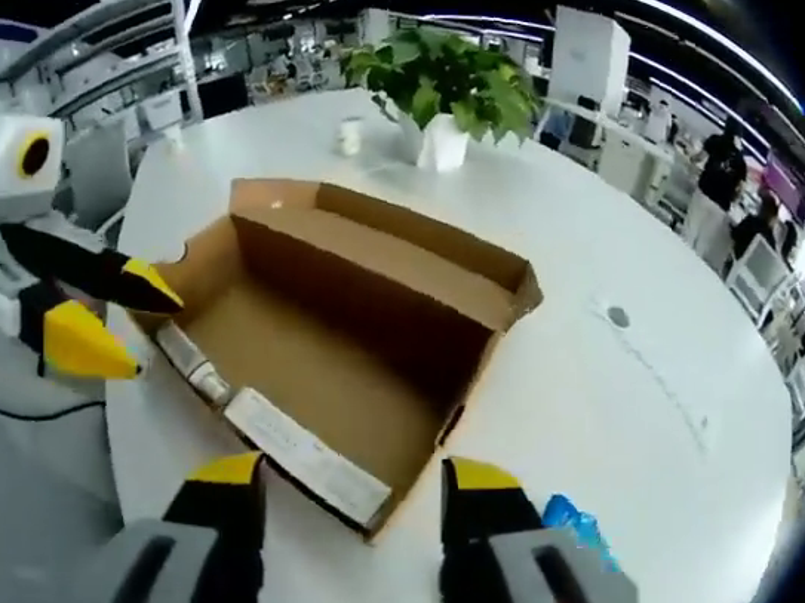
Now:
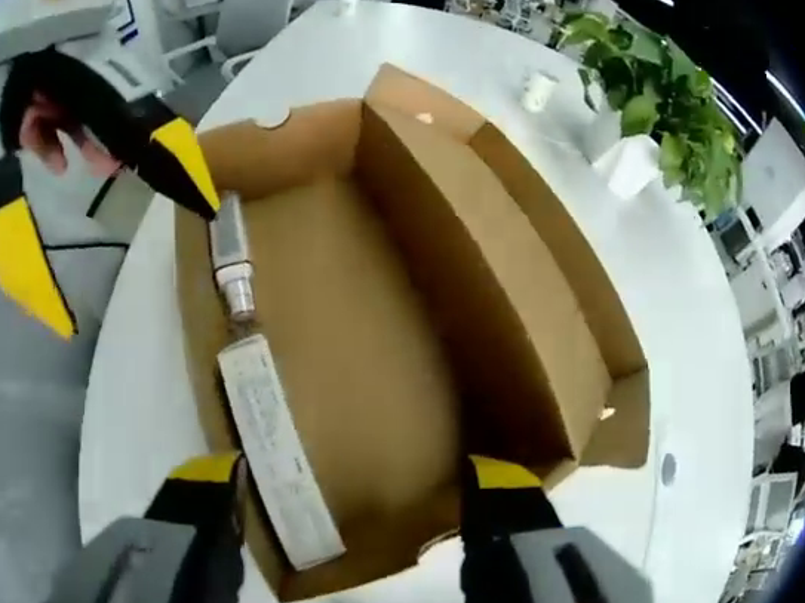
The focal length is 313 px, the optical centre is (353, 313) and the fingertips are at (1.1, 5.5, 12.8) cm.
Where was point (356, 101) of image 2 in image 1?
[226, 217]
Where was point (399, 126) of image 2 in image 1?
[264, 219]
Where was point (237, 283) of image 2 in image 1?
[208, 378]
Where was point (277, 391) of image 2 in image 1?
[279, 412]
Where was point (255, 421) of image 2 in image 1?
[272, 437]
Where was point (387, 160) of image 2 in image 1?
[269, 247]
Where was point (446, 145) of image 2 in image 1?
[303, 216]
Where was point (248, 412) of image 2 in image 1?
[264, 434]
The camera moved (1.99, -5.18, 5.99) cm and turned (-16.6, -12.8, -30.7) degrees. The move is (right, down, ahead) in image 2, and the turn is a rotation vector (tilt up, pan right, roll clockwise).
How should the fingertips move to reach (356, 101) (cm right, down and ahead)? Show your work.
Same point in image 1: (226, 217)
Lens distortion: too large to triangulate
Depth ≈ 21.0 cm
Right of the camera ≈ 0.2 cm
Down from the camera ≈ -17.1 cm
From the fingertips = (right, down, depth) − fingertips = (0.2, -17.1, 21.0) − (1.1, 5.5, 12.8) = (-0.9, -22.6, 8.2) cm
Between the fingers? no
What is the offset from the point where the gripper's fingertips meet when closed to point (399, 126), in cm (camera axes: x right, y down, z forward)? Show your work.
Same point in image 1: (264, 219)
Lens distortion: too large to triangulate
Depth ≈ 20.4 cm
Right of the camera ≈ 3.5 cm
Down from the camera ≈ -14.1 cm
From the fingertips = (right, down, depth) − fingertips = (3.5, -14.1, 20.4) − (1.1, 5.5, 12.8) = (2.4, -19.6, 7.6) cm
Between the fingers? no
